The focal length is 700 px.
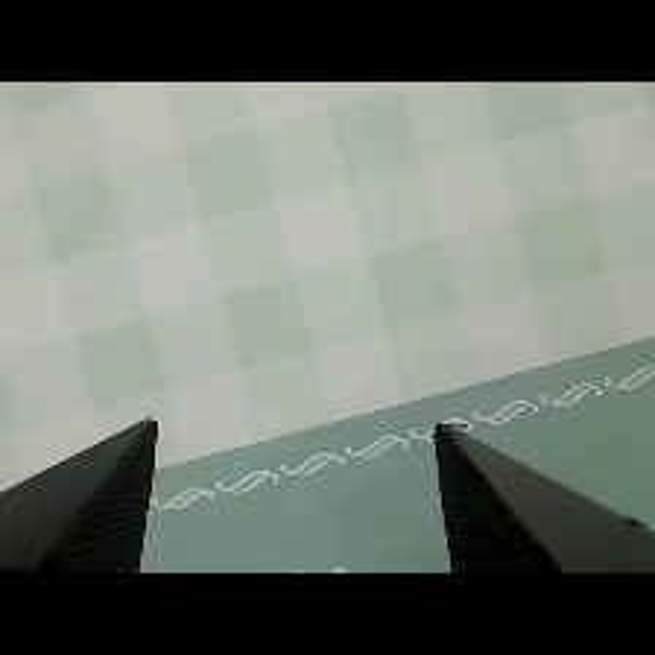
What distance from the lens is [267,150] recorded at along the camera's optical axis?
0.351m

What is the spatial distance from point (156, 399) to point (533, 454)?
0.643 ft

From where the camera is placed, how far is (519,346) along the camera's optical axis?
0.359 m

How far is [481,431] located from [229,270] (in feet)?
0.501

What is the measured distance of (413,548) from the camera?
365mm

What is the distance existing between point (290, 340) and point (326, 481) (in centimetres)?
7.5

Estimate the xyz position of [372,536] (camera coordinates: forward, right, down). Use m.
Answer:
(0.364, 0.035, 0.103)

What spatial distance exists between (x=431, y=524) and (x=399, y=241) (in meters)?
0.147

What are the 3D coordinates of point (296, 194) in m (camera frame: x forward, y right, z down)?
(0.352, -0.004, -0.072)

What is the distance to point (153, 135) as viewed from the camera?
35.0cm

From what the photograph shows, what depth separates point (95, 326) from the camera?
356 millimetres

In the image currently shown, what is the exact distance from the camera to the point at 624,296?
0.357 meters

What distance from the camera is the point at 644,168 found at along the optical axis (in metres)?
0.352

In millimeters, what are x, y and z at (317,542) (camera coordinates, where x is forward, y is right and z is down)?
(364, 6, 106)

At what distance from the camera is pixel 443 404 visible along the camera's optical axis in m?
0.360

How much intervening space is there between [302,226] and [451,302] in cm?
8.5

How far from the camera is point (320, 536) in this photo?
36.4cm

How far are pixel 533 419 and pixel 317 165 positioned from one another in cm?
17.1
